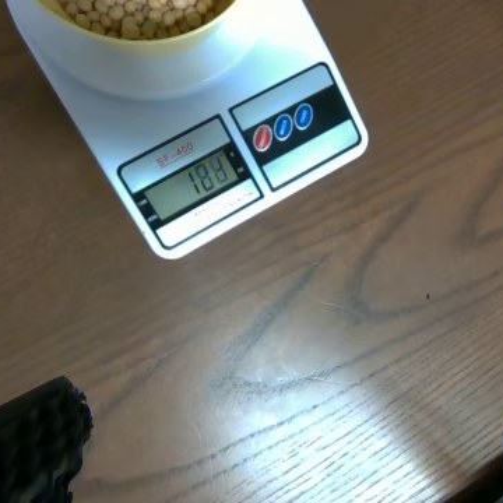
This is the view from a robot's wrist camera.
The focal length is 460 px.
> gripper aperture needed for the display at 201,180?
2.0 centimetres
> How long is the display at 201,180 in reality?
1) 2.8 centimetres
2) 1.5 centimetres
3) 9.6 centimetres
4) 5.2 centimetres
4)
